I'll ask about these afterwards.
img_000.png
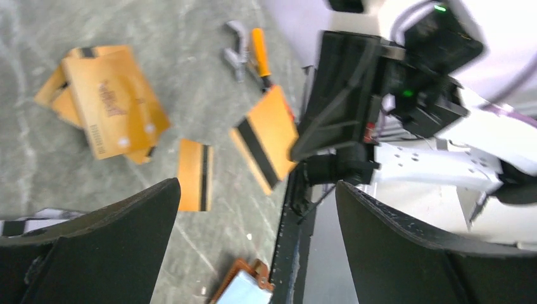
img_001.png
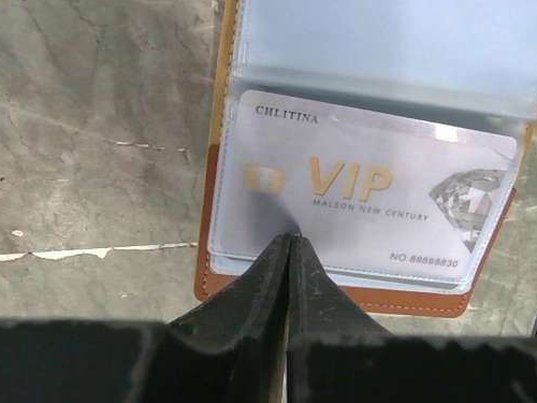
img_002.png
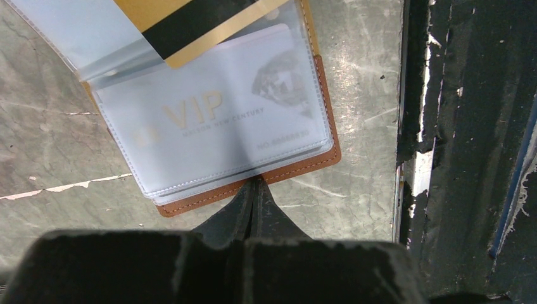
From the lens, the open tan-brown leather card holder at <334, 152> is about 0.141 metres away.
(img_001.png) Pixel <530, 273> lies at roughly 0.179 metres from the camera.
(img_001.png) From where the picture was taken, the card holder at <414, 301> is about 0.168 metres away.
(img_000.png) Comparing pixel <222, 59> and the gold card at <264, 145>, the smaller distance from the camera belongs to the gold card at <264, 145>.
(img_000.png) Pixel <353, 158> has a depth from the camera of 0.495 metres.
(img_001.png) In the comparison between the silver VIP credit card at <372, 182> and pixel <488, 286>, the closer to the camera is the silver VIP credit card at <372, 182>.
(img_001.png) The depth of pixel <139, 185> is 0.149 metres.
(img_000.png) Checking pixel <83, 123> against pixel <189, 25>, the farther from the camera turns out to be pixel <189, 25>.
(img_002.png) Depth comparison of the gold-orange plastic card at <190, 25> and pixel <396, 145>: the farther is pixel <396, 145>.
